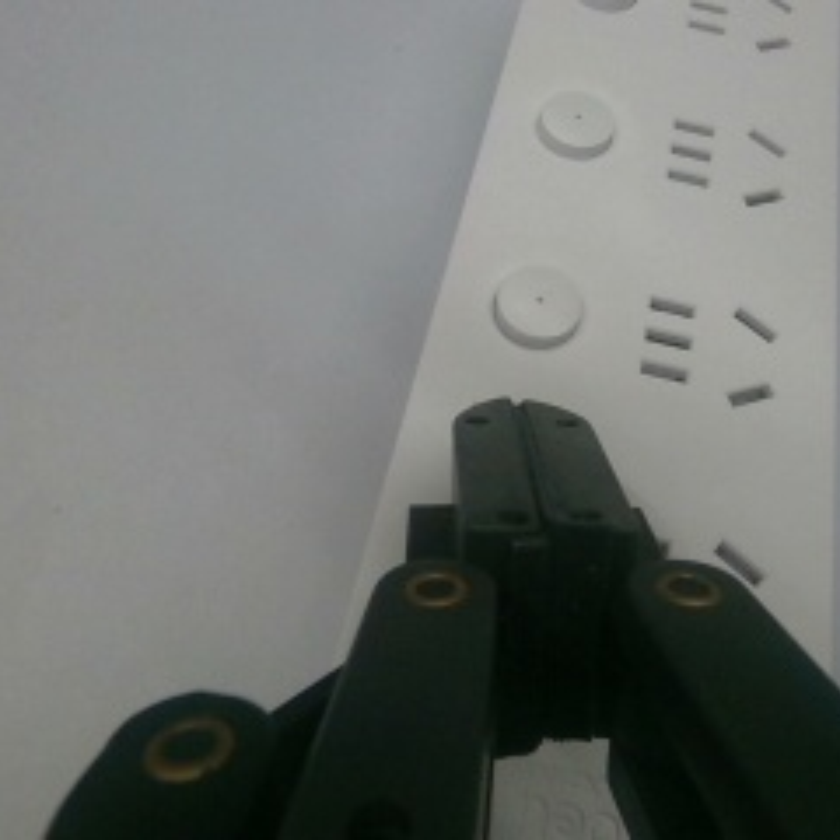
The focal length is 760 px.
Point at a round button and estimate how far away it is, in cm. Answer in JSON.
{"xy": [537, 306], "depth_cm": 12.3}
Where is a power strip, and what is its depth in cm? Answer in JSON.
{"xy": [638, 299], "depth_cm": 12.7}
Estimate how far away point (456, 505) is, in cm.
7.9
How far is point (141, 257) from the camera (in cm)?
16.1
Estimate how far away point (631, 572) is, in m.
0.072
